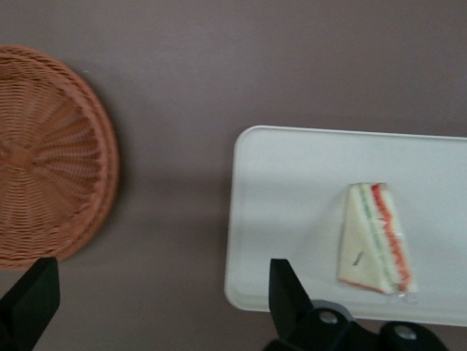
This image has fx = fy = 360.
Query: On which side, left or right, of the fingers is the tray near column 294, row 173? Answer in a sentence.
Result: Horizontally, the tray near column 294, row 173 is offset from the gripper to the right.
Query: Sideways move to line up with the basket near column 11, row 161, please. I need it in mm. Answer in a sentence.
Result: The left-right offset of the basket near column 11, row 161 with respect to the end effector is 243 mm to the left.
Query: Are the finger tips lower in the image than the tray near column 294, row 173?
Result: Yes.
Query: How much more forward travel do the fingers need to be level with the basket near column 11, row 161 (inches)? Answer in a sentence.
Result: The axial distance from the jaws to the basket near column 11, row 161 is 13.5 in.
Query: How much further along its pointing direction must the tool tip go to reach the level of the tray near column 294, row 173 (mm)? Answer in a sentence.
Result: In the pointing direction, the distance still to close between the jaws and the tray near column 294, row 173 is 327 mm.
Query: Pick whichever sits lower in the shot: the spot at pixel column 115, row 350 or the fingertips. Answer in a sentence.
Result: The spot at pixel column 115, row 350 is lower in the shot.
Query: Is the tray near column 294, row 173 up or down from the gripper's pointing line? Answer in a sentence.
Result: In the tool frame, the vertical direction toward the tray near column 294, row 173 is down.
